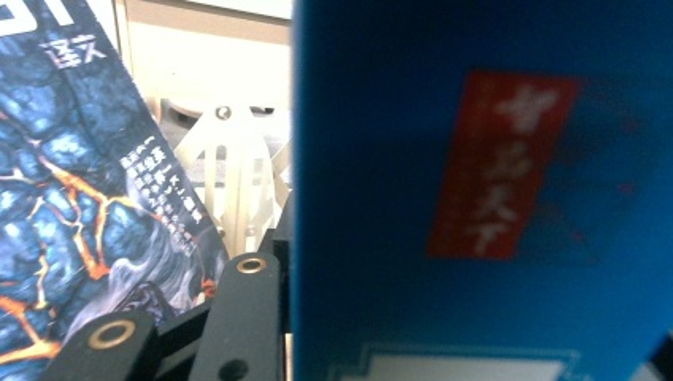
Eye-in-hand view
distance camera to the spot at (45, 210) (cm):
12.2
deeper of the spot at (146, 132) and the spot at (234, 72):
spot at (234, 72)
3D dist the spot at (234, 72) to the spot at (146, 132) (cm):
126.6
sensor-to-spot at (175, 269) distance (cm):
17.8
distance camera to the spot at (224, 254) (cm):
23.0
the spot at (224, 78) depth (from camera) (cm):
133.6
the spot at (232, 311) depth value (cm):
6.7
